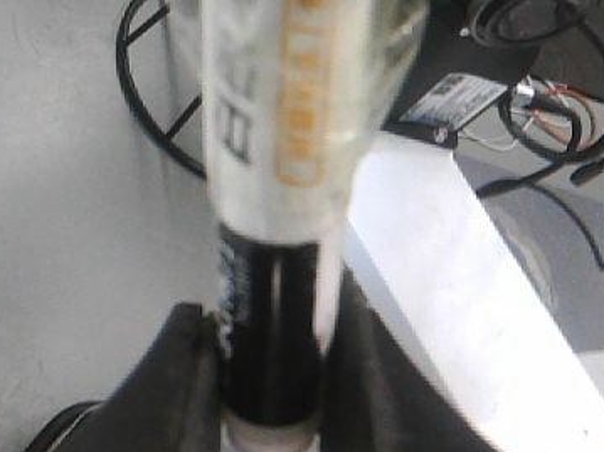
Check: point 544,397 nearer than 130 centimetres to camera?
Yes.
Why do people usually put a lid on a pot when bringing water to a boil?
A lid keeps the heat in, so the water boils faster.
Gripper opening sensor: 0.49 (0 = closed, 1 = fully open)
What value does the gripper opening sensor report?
The gripper opening sensor reports 0.49.
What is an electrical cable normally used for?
Carrying power or signals
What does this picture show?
A close-up, blurry view of a white object with a black band and orange markings held between dark gripper fingers, with a grey surface, a white panel and cables behind it.
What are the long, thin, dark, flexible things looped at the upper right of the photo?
Cables
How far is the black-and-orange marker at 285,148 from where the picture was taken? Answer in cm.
8.3
